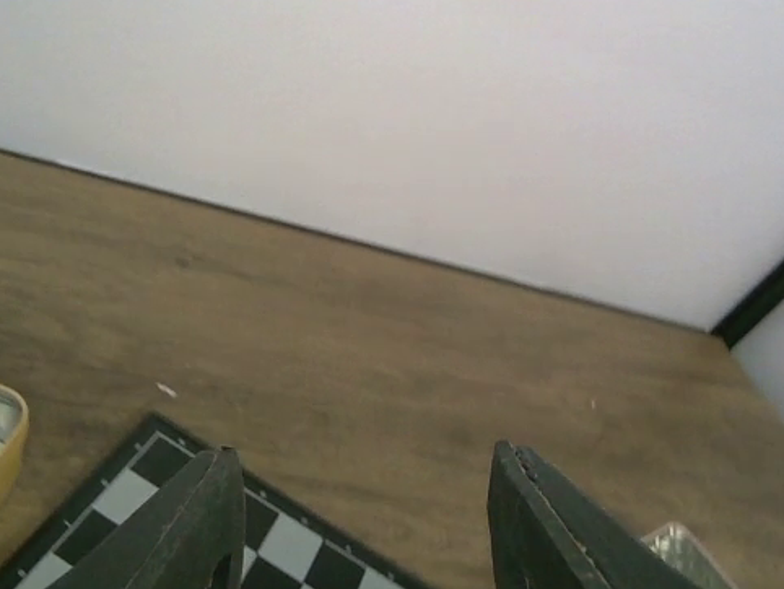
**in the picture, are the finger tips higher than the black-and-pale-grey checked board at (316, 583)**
yep

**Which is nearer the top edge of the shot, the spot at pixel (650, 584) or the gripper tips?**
the gripper tips

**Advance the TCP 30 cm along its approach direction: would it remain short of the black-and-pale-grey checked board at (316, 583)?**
nope

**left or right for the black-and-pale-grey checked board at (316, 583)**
left

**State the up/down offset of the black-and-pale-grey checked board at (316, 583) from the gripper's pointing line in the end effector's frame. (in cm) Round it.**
down: 27 cm

